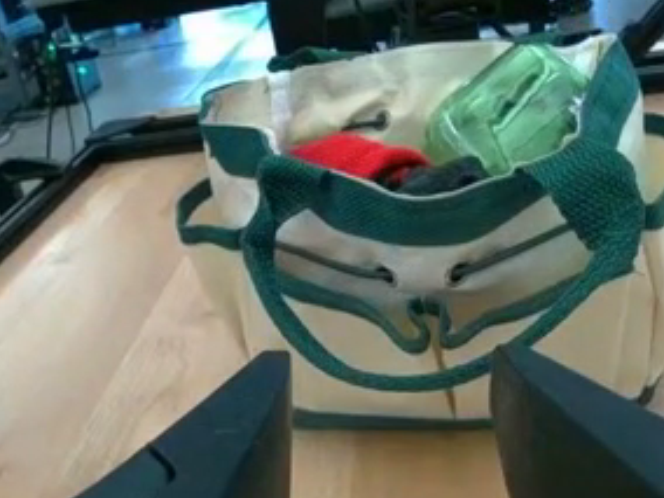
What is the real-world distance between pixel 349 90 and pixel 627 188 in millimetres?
166

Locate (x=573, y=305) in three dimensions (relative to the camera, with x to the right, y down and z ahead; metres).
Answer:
(0.073, 0.017, 0.230)

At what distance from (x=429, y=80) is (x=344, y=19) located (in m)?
0.726

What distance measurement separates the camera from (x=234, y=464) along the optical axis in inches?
2.76

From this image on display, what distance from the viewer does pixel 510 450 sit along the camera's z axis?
0.098m

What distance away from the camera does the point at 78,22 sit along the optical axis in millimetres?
1078

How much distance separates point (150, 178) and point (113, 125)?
145 mm

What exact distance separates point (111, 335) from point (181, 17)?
73.5 cm

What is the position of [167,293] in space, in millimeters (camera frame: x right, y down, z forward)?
(-108, 29, 495)

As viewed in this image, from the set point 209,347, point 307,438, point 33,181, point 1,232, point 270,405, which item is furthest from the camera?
point 33,181

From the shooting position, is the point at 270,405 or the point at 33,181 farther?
the point at 33,181

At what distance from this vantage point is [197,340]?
1.437 ft

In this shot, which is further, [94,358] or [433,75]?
[94,358]

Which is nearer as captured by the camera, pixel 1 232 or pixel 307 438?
pixel 307 438

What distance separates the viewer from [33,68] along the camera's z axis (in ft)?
15.827

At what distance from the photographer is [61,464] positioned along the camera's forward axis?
35.8 cm

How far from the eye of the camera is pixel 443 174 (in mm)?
249

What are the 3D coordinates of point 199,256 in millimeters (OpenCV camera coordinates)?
(-56, 3, 321)

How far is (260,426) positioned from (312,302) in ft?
0.621

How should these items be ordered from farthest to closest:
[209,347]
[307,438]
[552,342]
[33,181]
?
[33,181]
[209,347]
[307,438]
[552,342]

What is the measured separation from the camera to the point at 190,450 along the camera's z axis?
0.074 meters

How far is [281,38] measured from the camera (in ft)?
3.494

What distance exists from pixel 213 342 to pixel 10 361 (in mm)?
128
